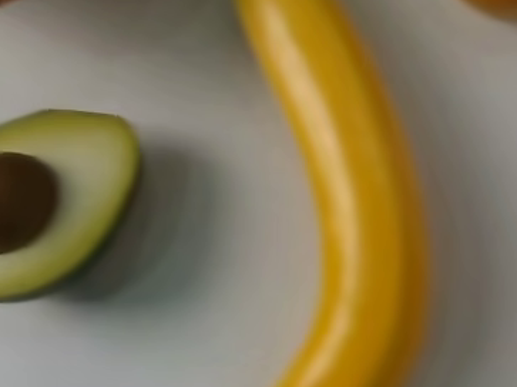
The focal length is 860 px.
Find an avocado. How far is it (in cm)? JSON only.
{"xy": [29, 205], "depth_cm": 29.6}
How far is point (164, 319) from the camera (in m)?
0.33
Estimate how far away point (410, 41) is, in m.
0.32
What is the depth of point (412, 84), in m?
0.31
